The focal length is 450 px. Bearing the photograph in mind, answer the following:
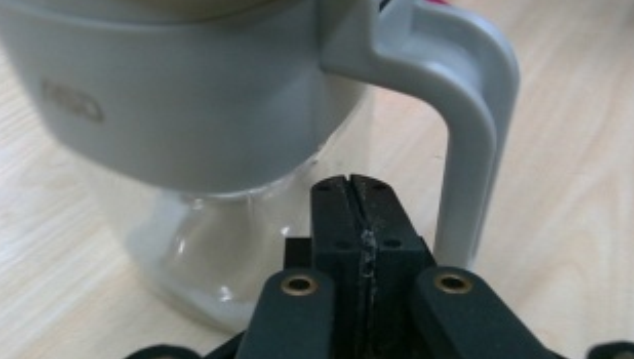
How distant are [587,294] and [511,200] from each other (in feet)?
0.140

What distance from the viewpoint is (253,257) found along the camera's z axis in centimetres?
16.0

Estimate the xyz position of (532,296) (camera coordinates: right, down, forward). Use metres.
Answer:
(0.070, 0.038, 0.145)

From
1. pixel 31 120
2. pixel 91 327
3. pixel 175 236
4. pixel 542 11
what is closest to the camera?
pixel 91 327

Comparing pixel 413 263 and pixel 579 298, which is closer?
pixel 413 263

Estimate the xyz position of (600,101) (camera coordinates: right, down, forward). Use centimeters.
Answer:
(13.7, -3.8, 21.5)

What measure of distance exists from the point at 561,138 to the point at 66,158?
0.220 meters

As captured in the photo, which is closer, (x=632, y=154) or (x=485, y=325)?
(x=485, y=325)

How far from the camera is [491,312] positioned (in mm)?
65

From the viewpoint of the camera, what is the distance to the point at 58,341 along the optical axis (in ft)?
0.452

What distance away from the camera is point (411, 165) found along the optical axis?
0.188m

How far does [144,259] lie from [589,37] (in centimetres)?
26.3

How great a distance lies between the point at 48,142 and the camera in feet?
0.669

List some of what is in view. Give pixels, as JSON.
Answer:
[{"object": "handle", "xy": [470, 140]}]

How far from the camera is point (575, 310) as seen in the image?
0.464ft

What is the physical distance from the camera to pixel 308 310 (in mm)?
65

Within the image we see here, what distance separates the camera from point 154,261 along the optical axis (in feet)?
0.510

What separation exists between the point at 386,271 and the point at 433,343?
1.7cm
